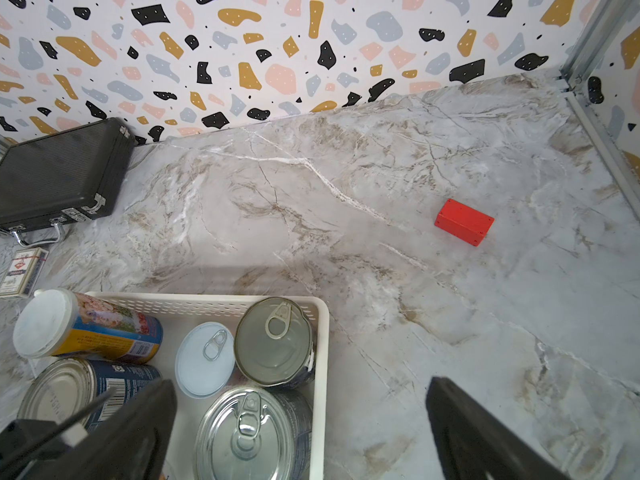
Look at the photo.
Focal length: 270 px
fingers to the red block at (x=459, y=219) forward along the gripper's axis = 10.1 inches
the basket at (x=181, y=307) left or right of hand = Left
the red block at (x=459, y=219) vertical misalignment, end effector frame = 1.8 inches down
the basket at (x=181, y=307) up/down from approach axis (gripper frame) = 5.8 inches down
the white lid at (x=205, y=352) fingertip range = 9.9 inches
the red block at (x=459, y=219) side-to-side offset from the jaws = 7.7 inches to the right
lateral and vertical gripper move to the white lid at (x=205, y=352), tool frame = 4.5 inches to the left, 6.3 inches down
